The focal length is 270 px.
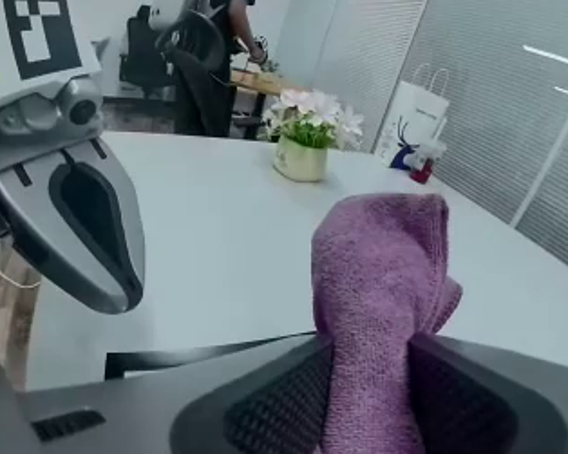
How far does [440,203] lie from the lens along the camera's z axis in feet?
0.367

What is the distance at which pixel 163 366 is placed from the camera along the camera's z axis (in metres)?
0.218

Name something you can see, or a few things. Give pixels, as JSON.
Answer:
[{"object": "person", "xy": [214, 26]}]

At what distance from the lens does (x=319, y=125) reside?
50.3 centimetres

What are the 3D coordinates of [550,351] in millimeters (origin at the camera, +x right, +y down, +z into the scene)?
(367, 197, 255)

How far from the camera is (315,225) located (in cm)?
45.2

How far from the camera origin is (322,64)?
215.0 centimetres

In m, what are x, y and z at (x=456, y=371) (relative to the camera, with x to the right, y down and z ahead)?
(0.050, 0.047, 0.068)

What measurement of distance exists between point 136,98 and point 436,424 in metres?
3.719

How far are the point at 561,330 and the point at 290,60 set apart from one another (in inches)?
120.57

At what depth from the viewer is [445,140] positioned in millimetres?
1237

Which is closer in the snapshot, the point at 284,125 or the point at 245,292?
the point at 245,292

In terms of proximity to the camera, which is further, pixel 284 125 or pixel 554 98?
pixel 554 98

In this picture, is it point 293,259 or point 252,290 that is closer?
point 252,290

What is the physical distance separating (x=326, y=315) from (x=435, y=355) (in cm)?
4.7

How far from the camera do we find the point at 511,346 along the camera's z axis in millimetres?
267

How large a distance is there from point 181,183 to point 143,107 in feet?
10.591

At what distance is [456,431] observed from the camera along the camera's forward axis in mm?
66
